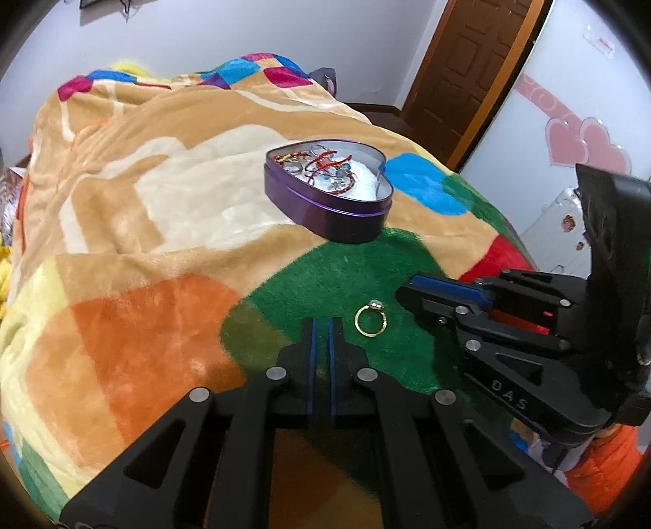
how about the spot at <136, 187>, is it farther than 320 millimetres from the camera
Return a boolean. false
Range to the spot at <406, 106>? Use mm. Looks like 1750 millimetres.
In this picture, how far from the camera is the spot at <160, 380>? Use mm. Close to 76 millimetres.
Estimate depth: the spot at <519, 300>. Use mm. The camera is 118 millimetres from the spot at <519, 300>.
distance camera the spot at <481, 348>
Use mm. I'd say 89 millimetres.
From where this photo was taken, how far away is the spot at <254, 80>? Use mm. Looks like 497 millimetres.
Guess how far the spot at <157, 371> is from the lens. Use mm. Around 79 millimetres.
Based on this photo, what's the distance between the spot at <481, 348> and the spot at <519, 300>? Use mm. About 60 millimetres, straight-line.
